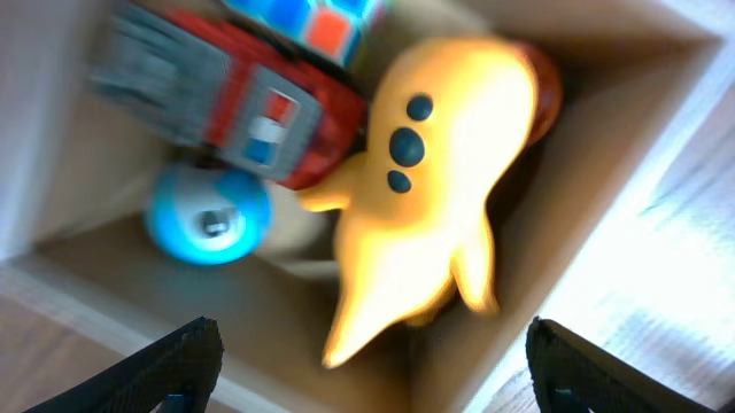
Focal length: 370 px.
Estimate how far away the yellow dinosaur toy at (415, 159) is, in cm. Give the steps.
Actual size: about 12.2 cm
Endpoints: (384, 329), (438, 39)
Size in pixels = sqrt((438 - 384)^2 + (329 - 39)^2) = 295 px
Depth = focal length * actual size / size in pixels = 370 * 12.2 / 295 = 15.3 cm
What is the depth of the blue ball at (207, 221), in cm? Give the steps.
Actual size: about 4.7 cm
Endpoints: (203, 265), (213, 170)
Size in pixels = sqrt((213 - 203)^2 + (265 - 170)^2) = 96 px
Depth = focal length * actual size / size in pixels = 370 * 4.7 / 96 = 18.1 cm
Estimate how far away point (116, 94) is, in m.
0.138
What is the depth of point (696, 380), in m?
0.235
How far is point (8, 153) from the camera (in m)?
0.128
